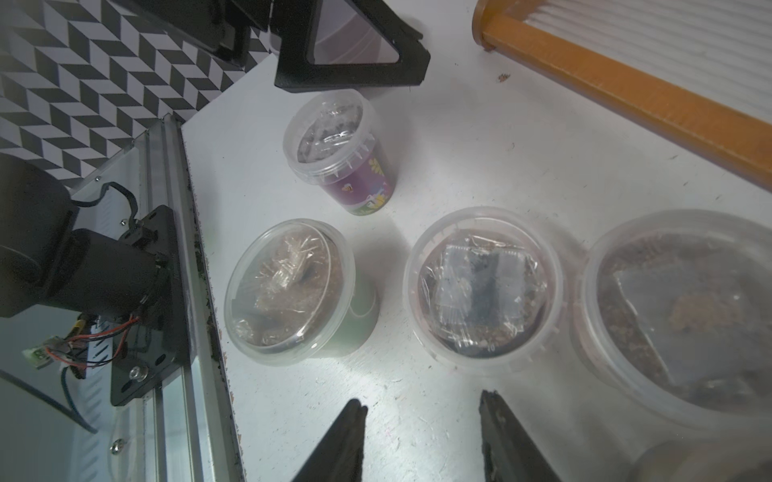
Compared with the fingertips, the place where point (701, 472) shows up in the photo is lower.
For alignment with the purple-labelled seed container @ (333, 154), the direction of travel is left.
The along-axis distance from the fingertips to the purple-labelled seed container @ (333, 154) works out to 12.3 centimetres.
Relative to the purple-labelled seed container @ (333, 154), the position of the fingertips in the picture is lower.
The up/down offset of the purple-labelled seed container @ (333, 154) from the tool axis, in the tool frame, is 6.0 centimetres up.
